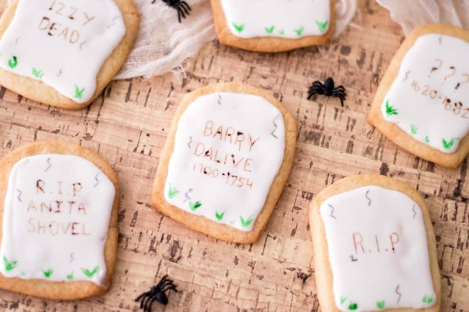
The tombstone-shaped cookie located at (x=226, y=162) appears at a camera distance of 0.42 metres.
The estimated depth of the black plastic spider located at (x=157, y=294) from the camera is 0.40 metres.
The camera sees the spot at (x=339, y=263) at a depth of 0.40 metres.
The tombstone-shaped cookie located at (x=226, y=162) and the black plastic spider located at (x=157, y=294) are 0.08 metres apart.
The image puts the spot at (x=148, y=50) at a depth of 0.45 metres.
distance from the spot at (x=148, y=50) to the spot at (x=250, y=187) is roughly 0.10 metres
